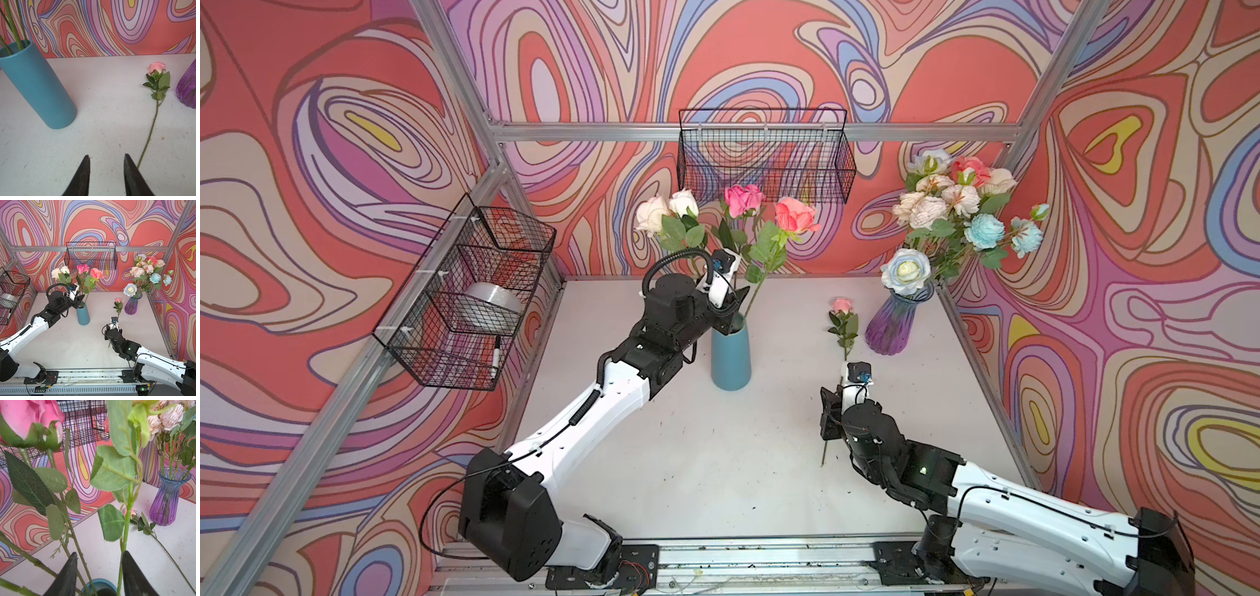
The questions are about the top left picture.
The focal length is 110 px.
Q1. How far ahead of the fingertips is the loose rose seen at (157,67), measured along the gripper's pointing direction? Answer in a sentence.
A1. Along the tool axis, the loose rose seen at (157,67) sits beyond the tool tip by 12.9 inches.

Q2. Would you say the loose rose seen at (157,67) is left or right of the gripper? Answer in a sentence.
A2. The lateral correction needed for the loose rose seen at (157,67) is to the right.

